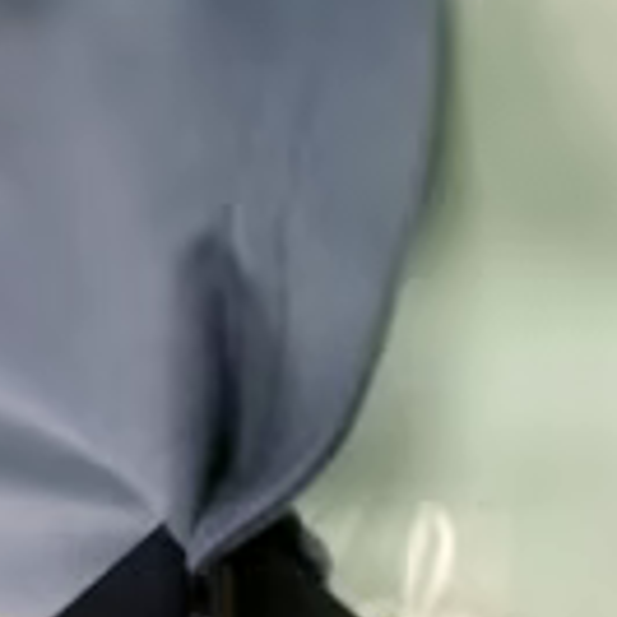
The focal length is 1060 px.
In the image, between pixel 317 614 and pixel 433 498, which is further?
pixel 433 498

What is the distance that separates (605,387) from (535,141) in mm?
44

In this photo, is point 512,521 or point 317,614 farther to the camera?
point 512,521

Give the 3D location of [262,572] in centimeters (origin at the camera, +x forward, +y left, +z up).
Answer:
(16.4, 0.7, -4.1)

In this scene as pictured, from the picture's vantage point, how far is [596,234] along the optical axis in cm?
16.6

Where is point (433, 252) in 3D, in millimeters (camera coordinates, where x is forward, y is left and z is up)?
(181, -21, 9)

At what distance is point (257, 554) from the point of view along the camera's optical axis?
173 millimetres

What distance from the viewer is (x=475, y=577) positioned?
21.6 centimetres

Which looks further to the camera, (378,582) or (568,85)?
(378,582)

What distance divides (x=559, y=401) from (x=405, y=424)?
0.03m

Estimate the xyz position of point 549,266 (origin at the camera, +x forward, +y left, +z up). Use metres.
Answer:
(0.173, -0.038, 0.007)

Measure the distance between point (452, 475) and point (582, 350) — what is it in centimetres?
4.1

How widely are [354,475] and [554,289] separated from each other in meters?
0.06

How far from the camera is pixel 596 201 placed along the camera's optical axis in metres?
0.16

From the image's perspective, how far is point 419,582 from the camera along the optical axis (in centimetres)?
22.4

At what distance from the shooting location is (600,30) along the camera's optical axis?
15.1cm

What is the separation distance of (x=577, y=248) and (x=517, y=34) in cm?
3.4

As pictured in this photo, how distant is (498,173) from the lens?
16.9 cm

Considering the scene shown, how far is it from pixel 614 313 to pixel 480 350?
0.080 feet

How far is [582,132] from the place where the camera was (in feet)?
0.52

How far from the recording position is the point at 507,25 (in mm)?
157
